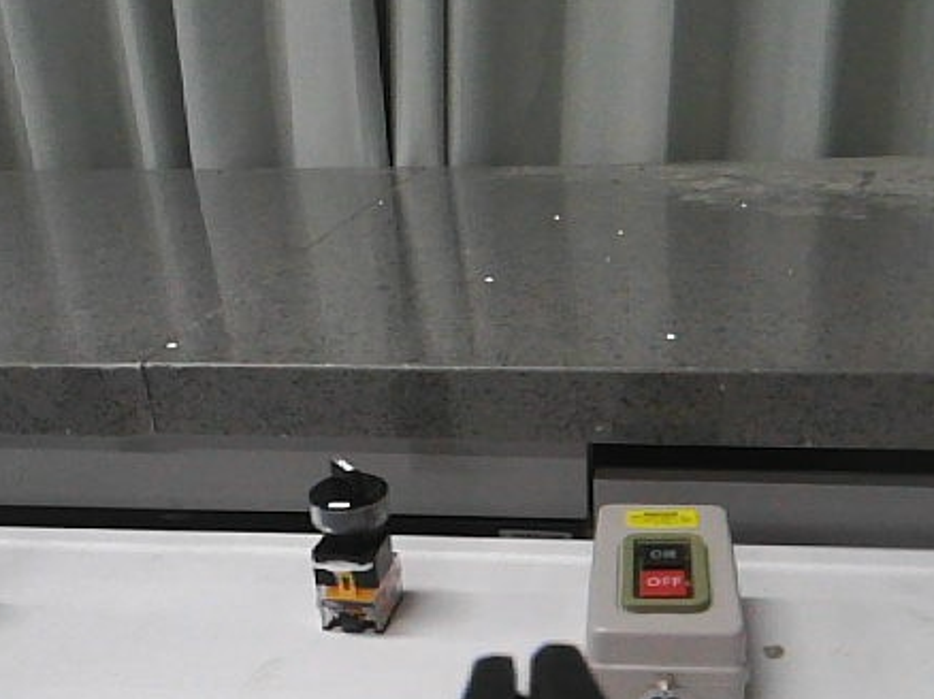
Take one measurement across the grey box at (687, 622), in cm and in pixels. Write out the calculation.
Real size ≈ 5.6 cm
Edges: (587, 622), (745, 622)
Apparent size = 745 − 587 = 158 px
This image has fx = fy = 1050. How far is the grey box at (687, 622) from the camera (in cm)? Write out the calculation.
Distance = focal length × real size ÷ apparent size = 1050 × 5.6 ÷ 158 = 37.2 cm
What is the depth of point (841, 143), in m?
1.072
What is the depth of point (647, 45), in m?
1.044
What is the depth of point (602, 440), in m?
0.509
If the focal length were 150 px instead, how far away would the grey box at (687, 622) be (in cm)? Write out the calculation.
Distance = focal length × real size ÷ apparent size = 150 × 5.6 ÷ 158 = 5.3 cm
